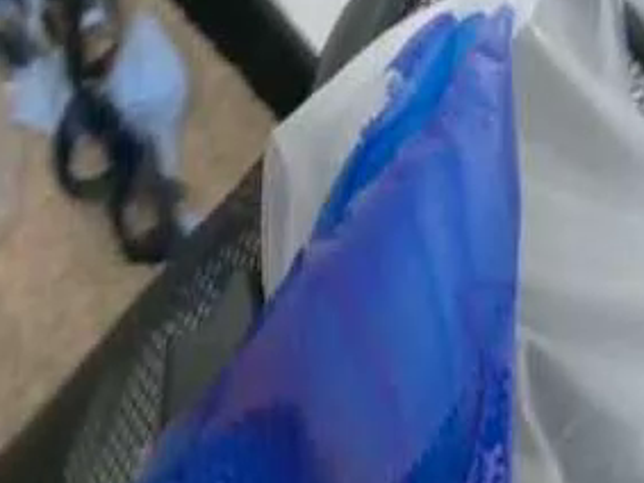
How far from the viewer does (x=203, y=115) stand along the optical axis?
46.8 centimetres

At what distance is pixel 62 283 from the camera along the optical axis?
37.5 centimetres

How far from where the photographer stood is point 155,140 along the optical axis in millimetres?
431

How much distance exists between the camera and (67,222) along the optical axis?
1.261 ft

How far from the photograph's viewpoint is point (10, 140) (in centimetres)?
37.2

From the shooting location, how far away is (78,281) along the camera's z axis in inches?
15.00
